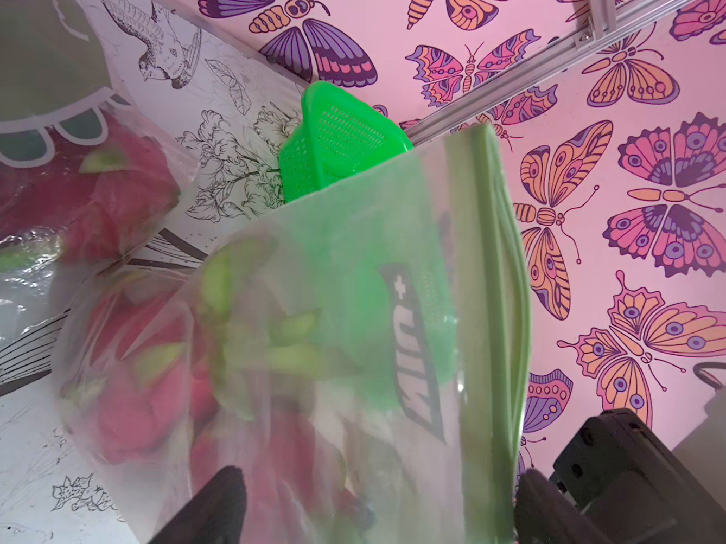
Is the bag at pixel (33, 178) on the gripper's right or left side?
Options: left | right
left

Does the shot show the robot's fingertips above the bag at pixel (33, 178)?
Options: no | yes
no

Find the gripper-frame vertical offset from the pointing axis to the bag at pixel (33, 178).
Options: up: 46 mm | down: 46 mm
up: 46 mm

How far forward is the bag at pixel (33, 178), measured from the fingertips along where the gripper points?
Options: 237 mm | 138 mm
138 mm

